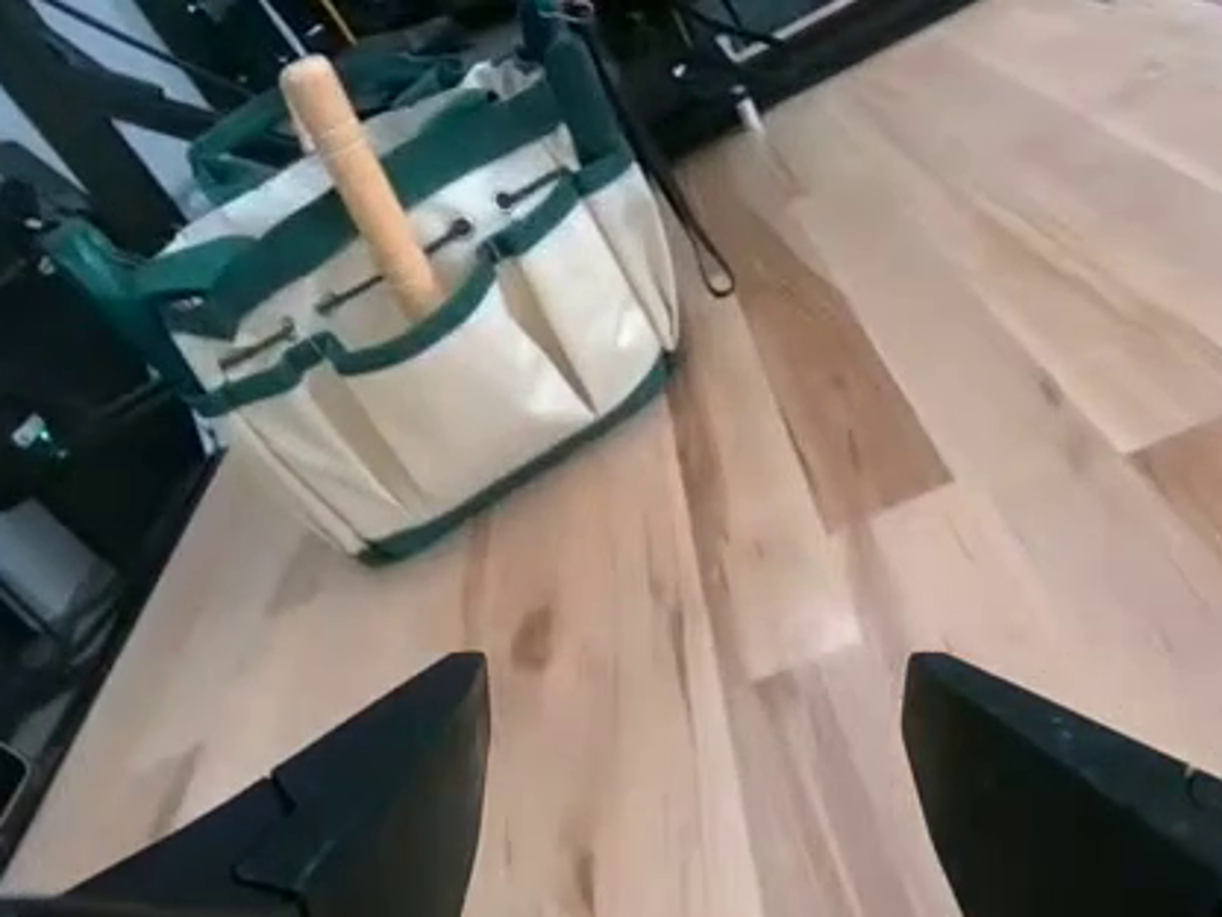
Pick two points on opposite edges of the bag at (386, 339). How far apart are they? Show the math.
Real span ~ 19.0 cm
Endpoints: (226, 429), (651, 191)
Span in the image = sqrt((651 - 226)**2 + (429 - 191)**2) = 487 px
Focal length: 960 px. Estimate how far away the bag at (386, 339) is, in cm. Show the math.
Distance = focal length * real span / span in the image = 960 * 19.0 / 487 = 37.5 cm
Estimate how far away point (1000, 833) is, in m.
0.085
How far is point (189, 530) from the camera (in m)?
0.563
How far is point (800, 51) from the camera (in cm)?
65.0
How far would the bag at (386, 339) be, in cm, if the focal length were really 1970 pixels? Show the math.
Distance = focal length * real span / span in the image = 1970 * 19.0 / 487 = 76.9 cm
